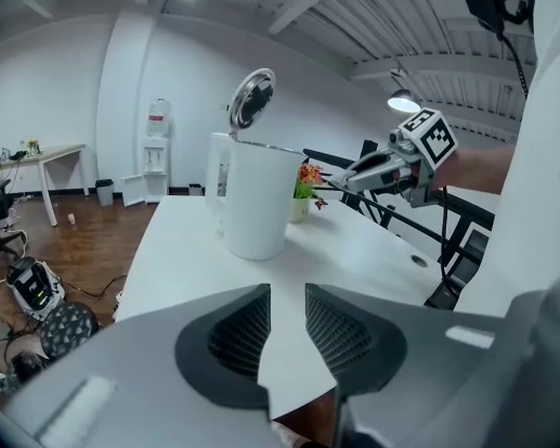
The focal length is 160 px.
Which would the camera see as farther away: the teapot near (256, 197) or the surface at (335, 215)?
the surface at (335, 215)
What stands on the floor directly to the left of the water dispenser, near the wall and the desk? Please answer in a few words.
A dark waste bin
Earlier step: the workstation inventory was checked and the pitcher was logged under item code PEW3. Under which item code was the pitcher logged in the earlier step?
The pitcher was logged under item code PEW3.
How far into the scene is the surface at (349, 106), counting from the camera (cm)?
around 275.6 centimeters
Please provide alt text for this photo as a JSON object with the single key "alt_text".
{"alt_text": "Wrist-level view of a gripper facing a white table with a white pitcher whose lid is open, while another gripper reaches in from the right."}
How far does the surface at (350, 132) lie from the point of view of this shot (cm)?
around 309.5 centimeters
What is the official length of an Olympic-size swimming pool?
An Olympic-size swimming pool is 50 metres long.
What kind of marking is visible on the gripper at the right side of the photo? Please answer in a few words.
Black-and-white square fiducial markers
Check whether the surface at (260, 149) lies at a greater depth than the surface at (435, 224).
no
